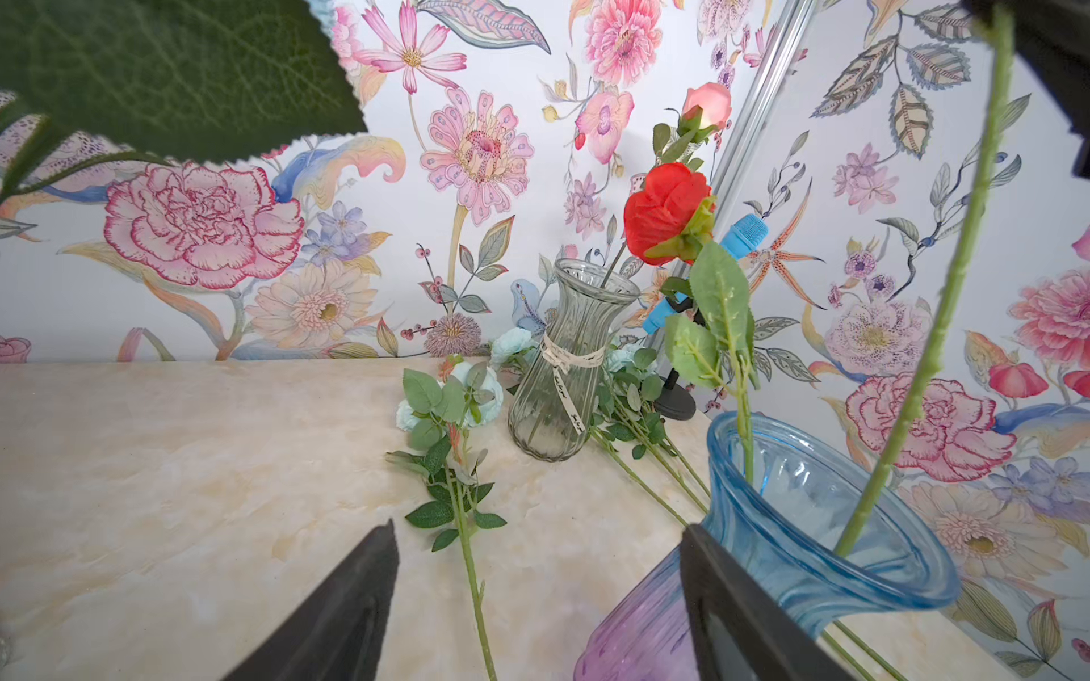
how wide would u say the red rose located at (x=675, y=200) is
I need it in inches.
2.5 inches.
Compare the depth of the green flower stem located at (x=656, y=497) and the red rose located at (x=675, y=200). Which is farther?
The green flower stem.
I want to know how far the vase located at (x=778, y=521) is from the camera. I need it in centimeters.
14.7 centimeters.
